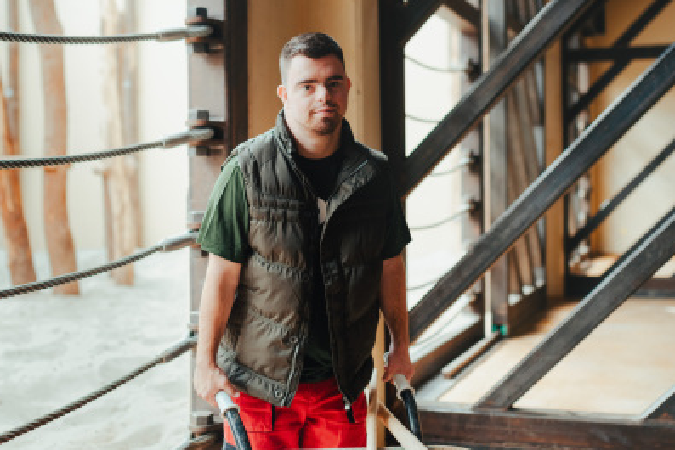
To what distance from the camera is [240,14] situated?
2820 millimetres

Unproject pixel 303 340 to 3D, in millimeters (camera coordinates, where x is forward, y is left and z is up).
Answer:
(2059, 81, -276)

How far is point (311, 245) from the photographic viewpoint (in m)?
2.06

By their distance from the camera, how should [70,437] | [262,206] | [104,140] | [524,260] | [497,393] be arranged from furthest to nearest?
[104,140]
[524,260]
[70,437]
[497,393]
[262,206]

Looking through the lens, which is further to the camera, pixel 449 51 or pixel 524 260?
pixel 449 51

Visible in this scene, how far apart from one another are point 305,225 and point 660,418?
6.28 feet

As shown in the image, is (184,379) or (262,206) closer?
(262,206)

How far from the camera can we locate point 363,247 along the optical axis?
2.09 metres

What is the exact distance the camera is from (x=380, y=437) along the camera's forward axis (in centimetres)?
198

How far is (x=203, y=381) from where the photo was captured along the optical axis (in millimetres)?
2024

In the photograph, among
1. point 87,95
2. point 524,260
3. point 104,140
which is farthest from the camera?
point 87,95

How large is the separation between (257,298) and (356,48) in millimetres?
1487

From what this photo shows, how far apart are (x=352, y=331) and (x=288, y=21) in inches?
59.5

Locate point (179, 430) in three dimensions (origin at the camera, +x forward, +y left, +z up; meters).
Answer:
(4.24, 0.78, -1.01)

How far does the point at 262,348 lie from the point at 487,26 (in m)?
4.39

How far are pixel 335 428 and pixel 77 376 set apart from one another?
365 centimetres

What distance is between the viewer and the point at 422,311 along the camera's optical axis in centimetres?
362

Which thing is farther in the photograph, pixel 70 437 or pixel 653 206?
pixel 653 206

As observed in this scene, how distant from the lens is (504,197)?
235 inches

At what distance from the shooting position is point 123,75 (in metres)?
10.5

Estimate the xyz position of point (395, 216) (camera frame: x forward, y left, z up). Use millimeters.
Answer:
(2203, -148, 22)

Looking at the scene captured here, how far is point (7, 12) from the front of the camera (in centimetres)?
1134

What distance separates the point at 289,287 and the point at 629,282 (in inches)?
68.8
